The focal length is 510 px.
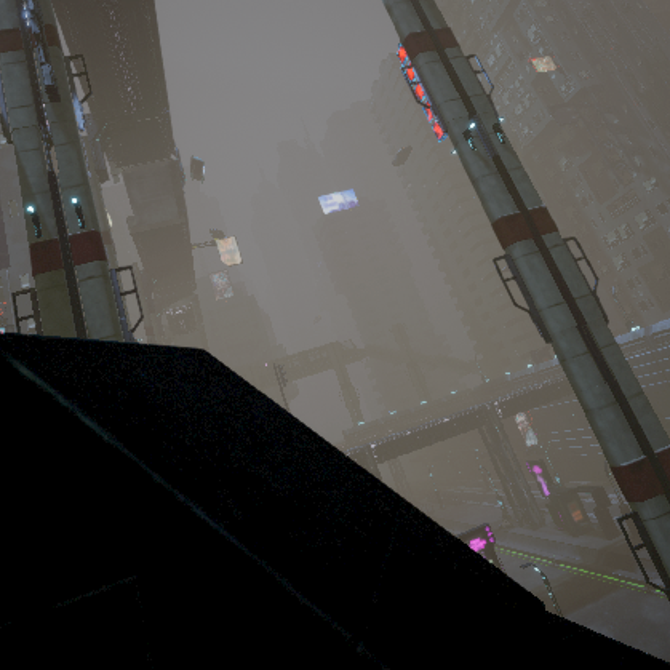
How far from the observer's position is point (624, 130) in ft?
197

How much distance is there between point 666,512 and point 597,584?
2665cm

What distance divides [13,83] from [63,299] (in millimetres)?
8536

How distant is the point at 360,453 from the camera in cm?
5043

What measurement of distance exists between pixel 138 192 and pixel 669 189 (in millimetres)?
57053

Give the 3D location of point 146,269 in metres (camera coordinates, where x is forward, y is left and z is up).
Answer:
(57.87, 22.26, 7.94)

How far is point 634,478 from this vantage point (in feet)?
57.5

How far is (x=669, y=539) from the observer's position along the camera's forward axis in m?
17.3

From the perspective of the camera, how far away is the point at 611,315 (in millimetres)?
70779

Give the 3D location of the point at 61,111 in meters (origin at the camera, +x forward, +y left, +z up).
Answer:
(16.47, 9.69, 7.95)

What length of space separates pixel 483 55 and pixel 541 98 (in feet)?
54.8

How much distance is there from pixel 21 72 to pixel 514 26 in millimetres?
73300

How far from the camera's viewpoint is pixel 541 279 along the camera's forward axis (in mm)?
18768

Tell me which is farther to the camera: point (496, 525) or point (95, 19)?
point (496, 525)

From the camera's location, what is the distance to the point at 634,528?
42.2 metres

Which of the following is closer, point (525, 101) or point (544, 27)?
point (544, 27)

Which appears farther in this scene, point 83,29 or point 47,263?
point 83,29

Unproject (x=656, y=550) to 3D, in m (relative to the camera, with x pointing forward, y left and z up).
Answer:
(17.46, -9.63, -6.33)

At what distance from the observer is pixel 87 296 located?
49.9 feet

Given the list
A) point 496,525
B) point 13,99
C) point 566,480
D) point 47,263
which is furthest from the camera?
point 566,480

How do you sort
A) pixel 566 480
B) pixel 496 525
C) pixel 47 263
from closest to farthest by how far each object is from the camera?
pixel 47 263, pixel 496 525, pixel 566 480

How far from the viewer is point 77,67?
3177 cm

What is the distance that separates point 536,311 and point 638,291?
57113 millimetres
